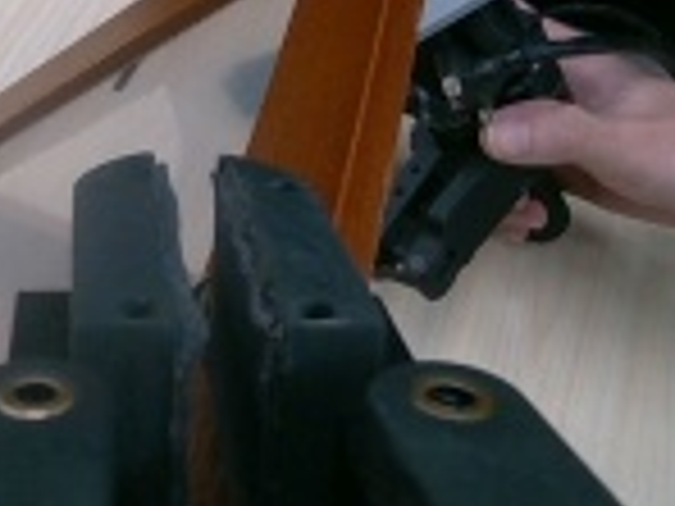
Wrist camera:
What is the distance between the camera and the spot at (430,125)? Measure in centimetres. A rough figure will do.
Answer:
37 cm
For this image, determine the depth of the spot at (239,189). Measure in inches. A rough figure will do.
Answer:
4 in
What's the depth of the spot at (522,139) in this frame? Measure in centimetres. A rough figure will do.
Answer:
35 cm
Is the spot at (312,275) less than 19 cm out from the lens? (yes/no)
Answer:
Yes
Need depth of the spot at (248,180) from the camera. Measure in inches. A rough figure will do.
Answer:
4 in
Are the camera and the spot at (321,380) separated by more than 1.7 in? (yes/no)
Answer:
Yes
